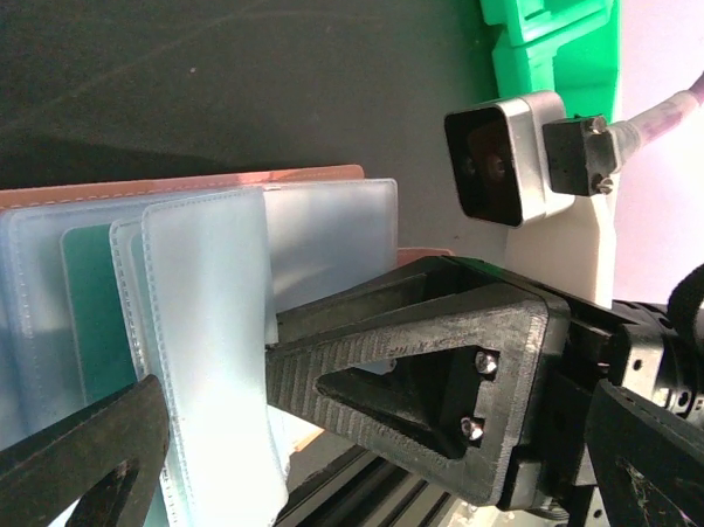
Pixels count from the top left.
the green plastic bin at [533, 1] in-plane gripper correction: 98 mm right; 89 mm up
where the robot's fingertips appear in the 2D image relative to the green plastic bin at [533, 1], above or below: below
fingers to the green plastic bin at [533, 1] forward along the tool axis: 266 mm
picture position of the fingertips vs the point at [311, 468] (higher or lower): higher
